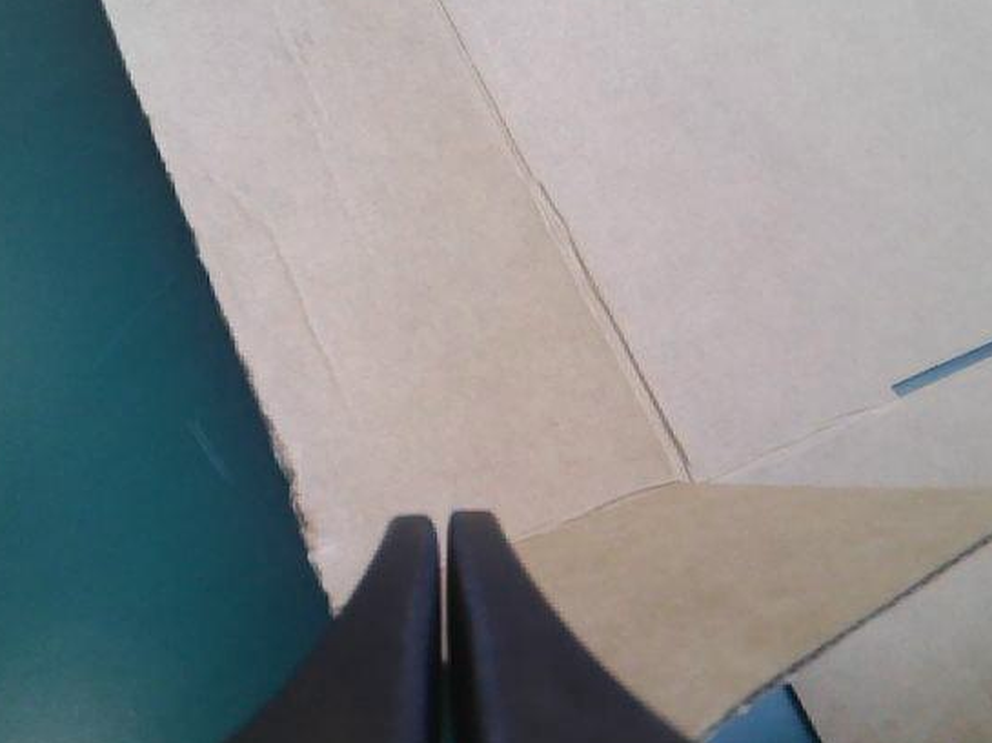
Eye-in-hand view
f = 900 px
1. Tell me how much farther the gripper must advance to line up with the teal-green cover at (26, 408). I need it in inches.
Roughly 3.7 in ahead of the tips.
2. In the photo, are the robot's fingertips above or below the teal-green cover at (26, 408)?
In the photo, the robot's fingertips are below the teal-green cover at (26, 408).
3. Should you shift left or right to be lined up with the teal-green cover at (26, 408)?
Left, no doubt.
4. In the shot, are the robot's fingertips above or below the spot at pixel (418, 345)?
In the shot, the robot's fingertips are below the spot at pixel (418, 345).
